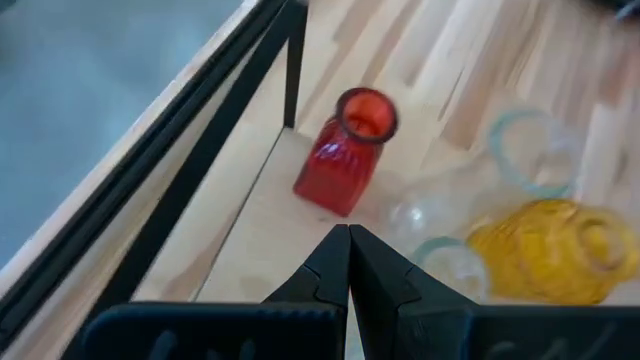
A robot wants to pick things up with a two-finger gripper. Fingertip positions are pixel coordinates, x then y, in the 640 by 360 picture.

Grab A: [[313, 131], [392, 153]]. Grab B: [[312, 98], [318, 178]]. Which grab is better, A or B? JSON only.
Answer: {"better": "A", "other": "slips"}

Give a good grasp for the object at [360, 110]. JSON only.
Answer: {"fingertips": [[313, 117], [394, 161]]}

